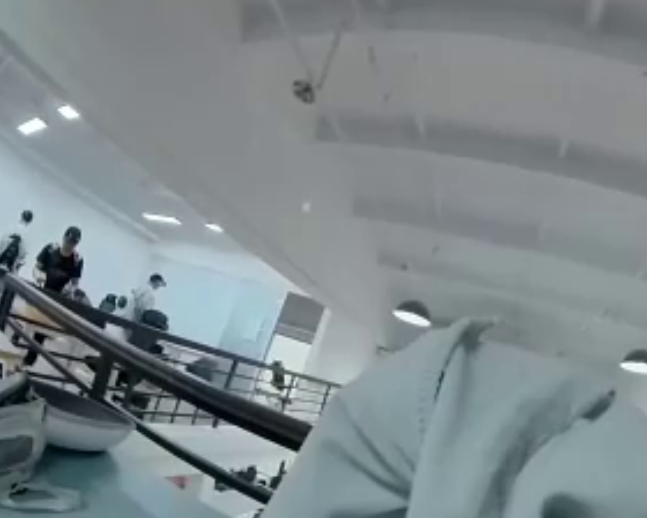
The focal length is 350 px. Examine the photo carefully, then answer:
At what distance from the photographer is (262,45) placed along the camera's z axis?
3383 mm

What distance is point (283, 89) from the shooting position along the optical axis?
3.828 m

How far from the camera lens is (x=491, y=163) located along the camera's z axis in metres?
3.397

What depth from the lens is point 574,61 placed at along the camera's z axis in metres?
2.050

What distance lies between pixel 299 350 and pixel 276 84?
172.07 inches

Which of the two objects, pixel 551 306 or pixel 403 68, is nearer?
pixel 403 68

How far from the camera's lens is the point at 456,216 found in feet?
15.341

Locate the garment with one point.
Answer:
(481, 516)

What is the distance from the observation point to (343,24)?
2.770 meters

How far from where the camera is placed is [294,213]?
480.5cm

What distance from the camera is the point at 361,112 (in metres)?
3.914

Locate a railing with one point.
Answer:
[146,382]

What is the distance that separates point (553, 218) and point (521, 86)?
1861 millimetres

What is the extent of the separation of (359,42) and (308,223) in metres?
2.509

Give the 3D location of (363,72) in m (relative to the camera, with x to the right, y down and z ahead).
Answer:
(0.291, -1.830, 3.374)

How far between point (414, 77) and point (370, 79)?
0.463m

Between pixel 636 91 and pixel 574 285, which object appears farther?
pixel 574 285

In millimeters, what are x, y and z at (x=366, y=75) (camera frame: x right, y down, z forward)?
(317, -1819, 3395)

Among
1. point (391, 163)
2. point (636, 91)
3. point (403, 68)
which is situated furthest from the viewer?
point (391, 163)
